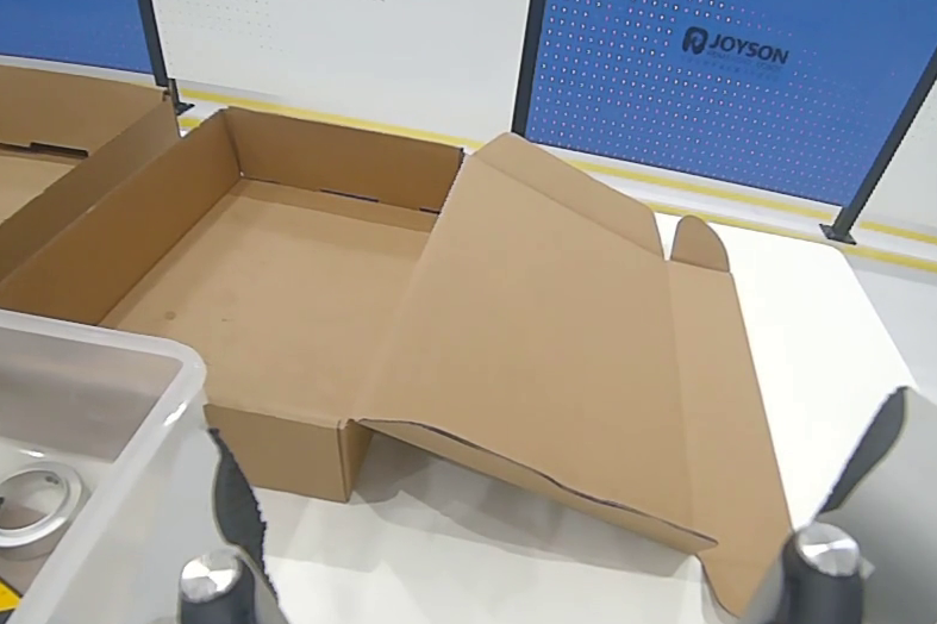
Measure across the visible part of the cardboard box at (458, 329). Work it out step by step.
Actual size ≈ 47.9 cm
Edges: (69, 227), (762, 410)
Size in pixels = √((762 − 69)² + (410 − 227)²) = 717 px
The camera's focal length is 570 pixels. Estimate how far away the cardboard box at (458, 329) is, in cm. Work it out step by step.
Distance from the camera = focal length × actual size / size in pixels = 570 × 47.9 / 717 = 38.1 cm
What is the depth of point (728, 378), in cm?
43.0
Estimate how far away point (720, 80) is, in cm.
214.6
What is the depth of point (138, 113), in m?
0.479
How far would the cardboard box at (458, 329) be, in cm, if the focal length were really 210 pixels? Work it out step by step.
Distance from the camera = focal length × actual size / size in pixels = 210 × 47.9 / 717 = 14.0 cm
